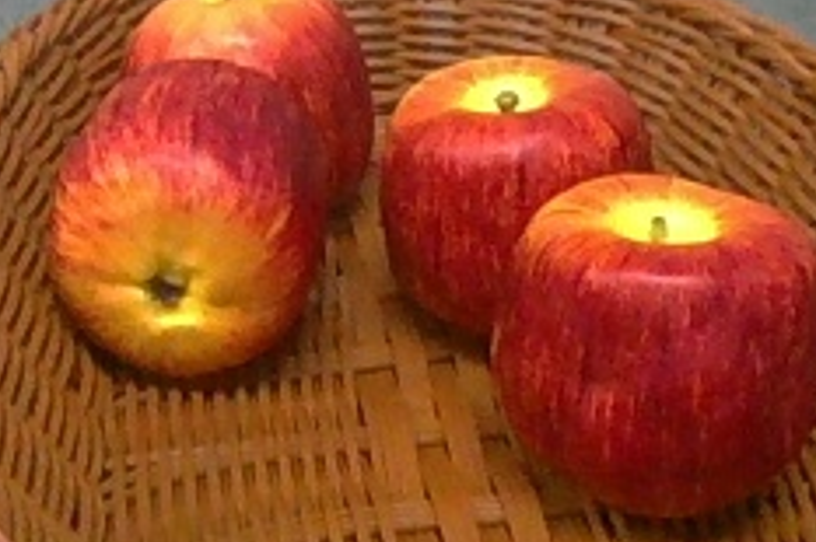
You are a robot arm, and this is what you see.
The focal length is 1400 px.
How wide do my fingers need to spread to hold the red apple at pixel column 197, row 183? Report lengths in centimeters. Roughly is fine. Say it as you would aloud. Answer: Six centimetres
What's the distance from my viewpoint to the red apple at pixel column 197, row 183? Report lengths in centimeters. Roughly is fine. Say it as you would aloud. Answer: Thirty-one centimetres
